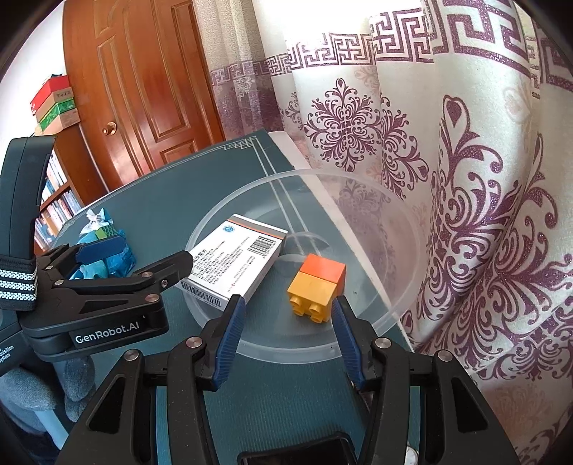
The surface at (213, 243) appears at a camera distance of 18.4 cm.
From the viewpoint of this photo, the surface at (353, 281) is 18.9 cm away.
The surface at (431, 145) lies at a distance from the surface at (239, 366) of about 22.8 cm.
The surface at (239, 366) lies at roughly 15.1 cm from the camera.
The surface at (312, 161) has a depth from the camera of 33.5 cm.
The camera is separated from the surface at (431, 145) by 13.1 cm.
In camera coordinates, the surface at (191, 169) has a depth of 44.2 cm.
